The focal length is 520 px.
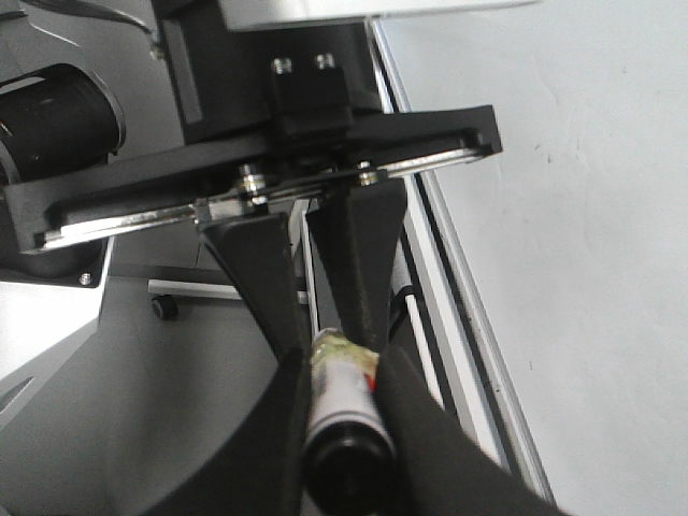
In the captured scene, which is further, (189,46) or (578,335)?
(578,335)

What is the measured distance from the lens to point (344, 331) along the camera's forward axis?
0.579ft

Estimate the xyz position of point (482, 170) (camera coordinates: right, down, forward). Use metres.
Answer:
(0.113, -0.064, 0.443)

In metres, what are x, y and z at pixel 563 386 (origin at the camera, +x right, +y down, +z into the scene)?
(0.134, 0.087, 0.329)

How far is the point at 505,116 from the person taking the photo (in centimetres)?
41.8

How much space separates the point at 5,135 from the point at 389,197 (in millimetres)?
258

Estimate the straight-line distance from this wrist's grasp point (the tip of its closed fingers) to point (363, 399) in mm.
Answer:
25

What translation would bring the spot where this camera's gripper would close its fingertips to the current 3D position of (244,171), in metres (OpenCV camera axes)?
(-0.029, -0.053, 0.028)

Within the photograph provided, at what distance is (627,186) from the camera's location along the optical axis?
298 millimetres

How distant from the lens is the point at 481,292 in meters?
0.43

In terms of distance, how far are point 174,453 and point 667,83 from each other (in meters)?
1.02

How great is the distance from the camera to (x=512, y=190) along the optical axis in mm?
400

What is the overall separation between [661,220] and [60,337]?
40.5cm

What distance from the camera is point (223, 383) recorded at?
3.757 ft

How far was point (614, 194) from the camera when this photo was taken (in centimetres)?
30.6

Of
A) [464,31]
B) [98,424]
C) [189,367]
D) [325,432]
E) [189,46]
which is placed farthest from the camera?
[189,367]

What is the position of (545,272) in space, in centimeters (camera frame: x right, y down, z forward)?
(13.2, 1.7, 35.5)

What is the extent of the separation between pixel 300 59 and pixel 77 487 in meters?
1.04

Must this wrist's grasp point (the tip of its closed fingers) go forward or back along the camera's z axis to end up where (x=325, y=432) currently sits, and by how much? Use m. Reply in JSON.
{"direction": "back", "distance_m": 0.033}

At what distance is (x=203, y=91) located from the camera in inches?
5.56

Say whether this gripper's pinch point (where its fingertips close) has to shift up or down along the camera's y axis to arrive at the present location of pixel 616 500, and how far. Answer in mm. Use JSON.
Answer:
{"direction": "down", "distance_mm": 104}

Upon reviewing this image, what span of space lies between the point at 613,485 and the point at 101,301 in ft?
1.24

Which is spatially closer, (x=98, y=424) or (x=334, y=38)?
(x=334, y=38)

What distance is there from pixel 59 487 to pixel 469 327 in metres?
0.86

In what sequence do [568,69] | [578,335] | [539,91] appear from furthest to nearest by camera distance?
[539,91]
[568,69]
[578,335]

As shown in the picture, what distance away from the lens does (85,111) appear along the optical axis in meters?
0.34

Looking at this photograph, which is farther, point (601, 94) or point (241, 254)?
point (601, 94)
